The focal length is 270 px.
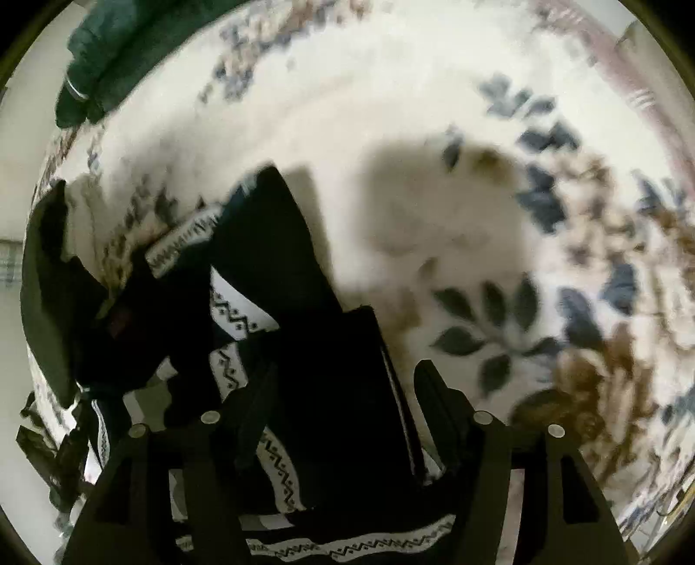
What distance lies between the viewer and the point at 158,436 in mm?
60

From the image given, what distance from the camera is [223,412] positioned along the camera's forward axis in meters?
0.07

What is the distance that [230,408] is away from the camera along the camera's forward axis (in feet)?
0.25

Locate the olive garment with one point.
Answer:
[44, 283]

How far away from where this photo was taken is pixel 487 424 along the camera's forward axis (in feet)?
0.22
